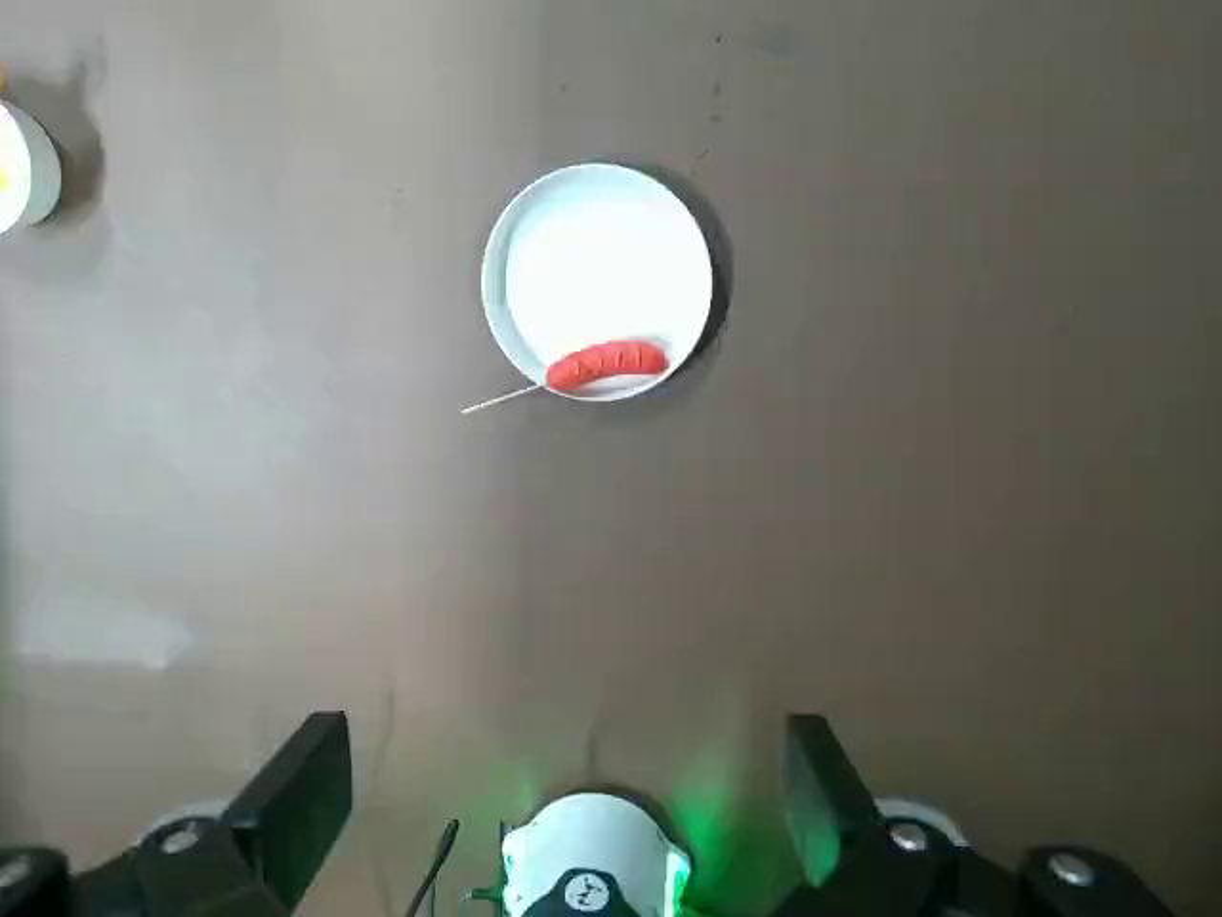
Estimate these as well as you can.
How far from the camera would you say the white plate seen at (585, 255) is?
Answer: 60 cm
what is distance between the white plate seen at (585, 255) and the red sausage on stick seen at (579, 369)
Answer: 9 cm
